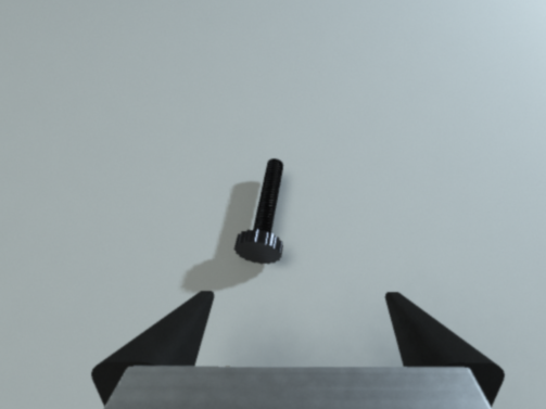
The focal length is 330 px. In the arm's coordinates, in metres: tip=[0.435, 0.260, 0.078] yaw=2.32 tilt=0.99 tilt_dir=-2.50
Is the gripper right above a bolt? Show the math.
Bolt: pixel (257, 241)
Where the gripper would land if lowered vertically: (279, 335)
Gap right in the picture ≈ -0.018 m
Gap up in the picture ≈ 0.045 m
Picture right, in the arm's axes = (cos(yaw), sin(yaw)) = (cos(2.32), sin(2.32)) = (-0.681, 0.732)
Picture up, in the arm's axes = (-sin(yaw), cos(yaw)) = (-0.732, -0.681)
Move = gap right × picture right + gap up × picture up = -0.018 × (-0.681, 0.732) + 0.045 × (-0.732, -0.681) = (-0.021, -0.044) m
New position = tip + move = (0.435, 0.260) + (-0.021, -0.044) = (0.414, 0.216) m
Length of the move = √((-0.021)² + (-0.044)²) = 0.049 m
Lined up (within 0.02 m)? 0.049 ≥ 0.02, so no
